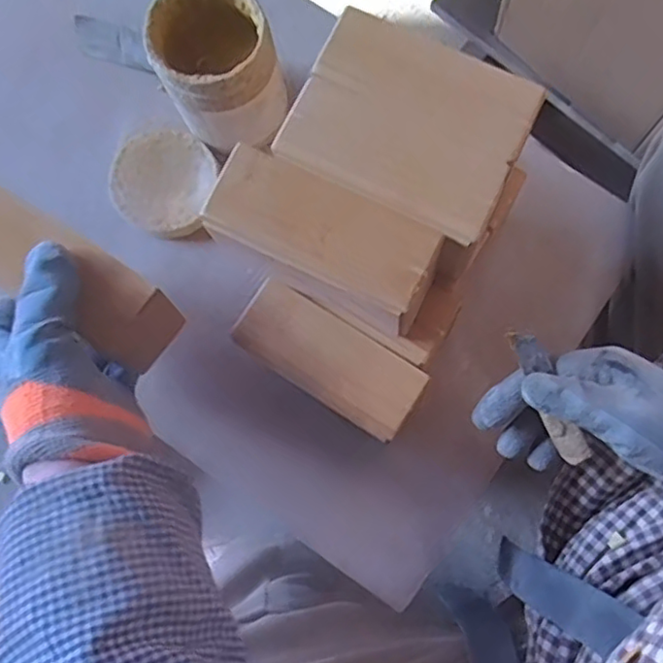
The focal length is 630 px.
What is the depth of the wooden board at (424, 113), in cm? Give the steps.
Endpoints: (315, 60), (517, 159)
True size ~ 12.6 cm
Size in the image = sqrt((517 - 315)**2 + (159 - 60)**2) = 225 px
Depth = focal length * true size / size in the image = 630 * 12.6 / 225 = 35.3 cm
